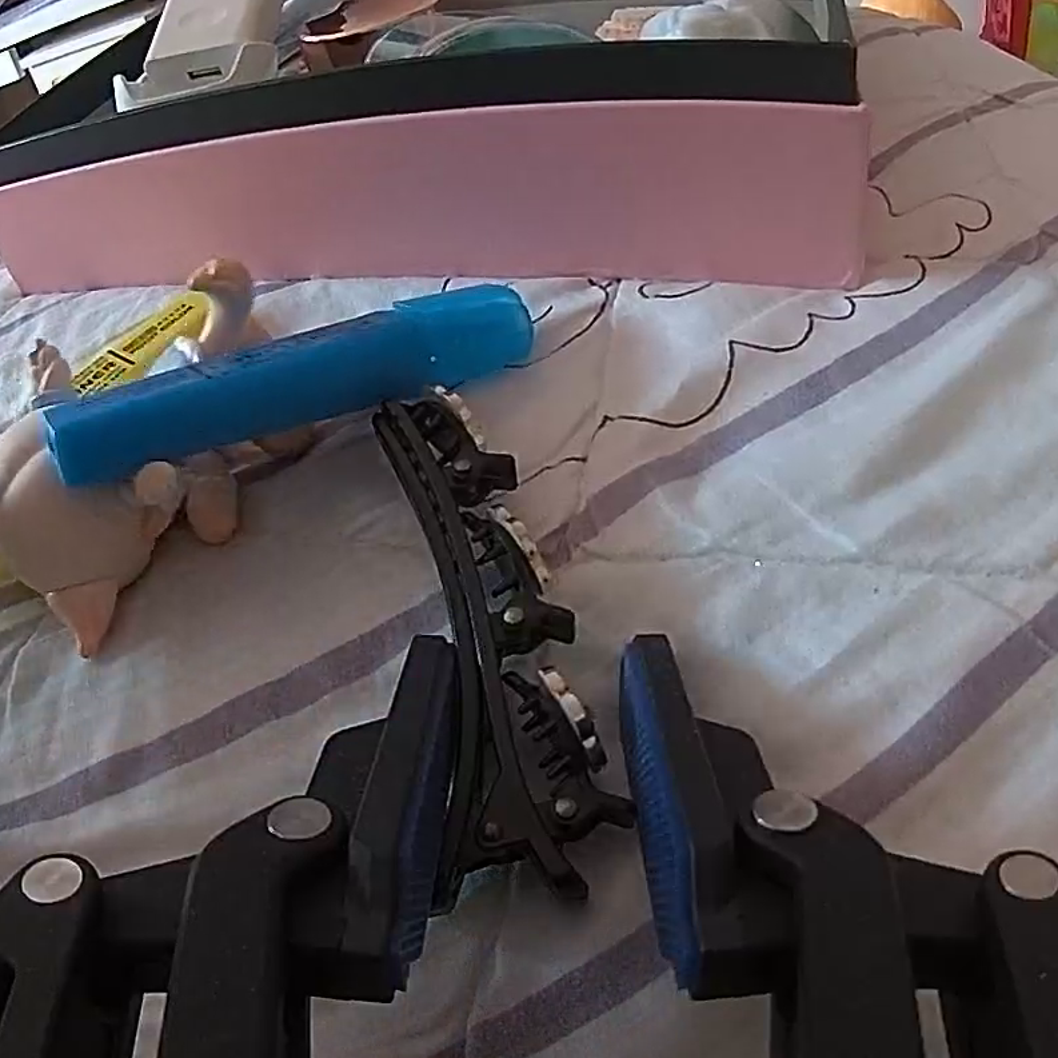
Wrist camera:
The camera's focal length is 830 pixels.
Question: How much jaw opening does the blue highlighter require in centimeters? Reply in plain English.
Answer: Maybe 1.7 cm.

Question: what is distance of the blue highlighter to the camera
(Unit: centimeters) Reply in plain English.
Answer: Maybe 15.7 cm.

